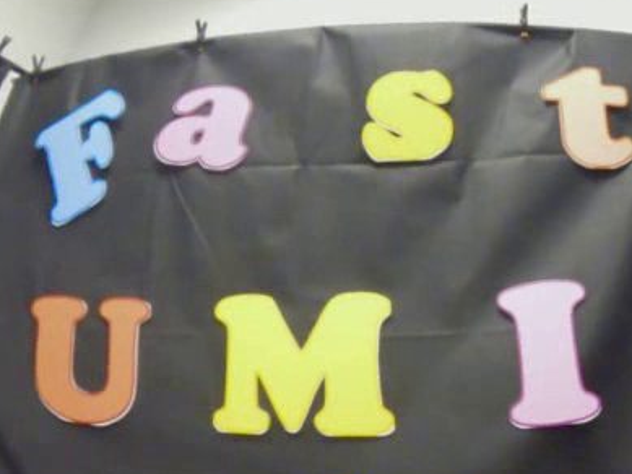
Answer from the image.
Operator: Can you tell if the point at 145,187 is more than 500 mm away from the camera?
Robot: Yep.
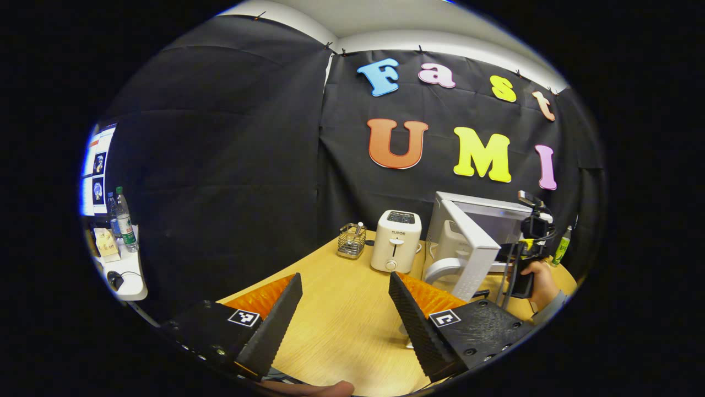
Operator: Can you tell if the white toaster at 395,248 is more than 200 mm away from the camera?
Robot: Yep.
